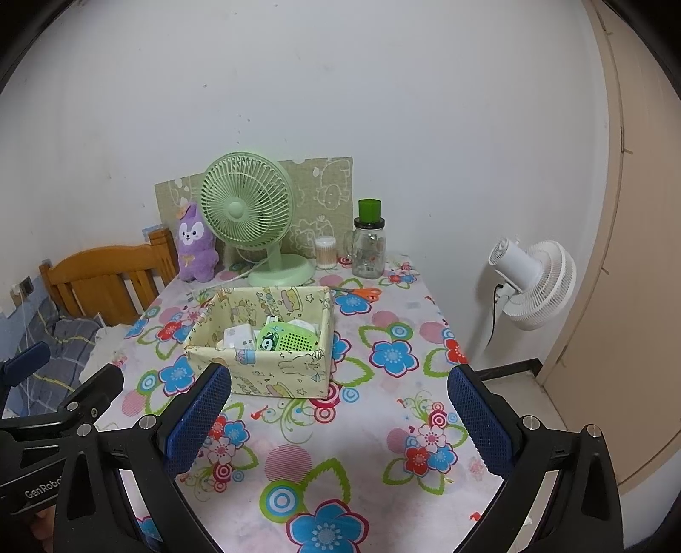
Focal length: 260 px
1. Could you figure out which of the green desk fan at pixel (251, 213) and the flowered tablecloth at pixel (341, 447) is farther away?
The green desk fan.
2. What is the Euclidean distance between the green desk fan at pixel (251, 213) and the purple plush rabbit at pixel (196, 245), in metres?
Roughly 0.265 metres.
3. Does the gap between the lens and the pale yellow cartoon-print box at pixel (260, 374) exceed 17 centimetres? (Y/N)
Y.
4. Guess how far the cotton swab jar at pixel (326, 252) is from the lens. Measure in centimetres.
Roughly 67.7 centimetres.
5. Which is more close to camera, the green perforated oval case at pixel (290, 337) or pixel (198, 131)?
The green perforated oval case at pixel (290, 337).
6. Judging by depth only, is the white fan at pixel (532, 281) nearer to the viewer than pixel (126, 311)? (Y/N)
Y.
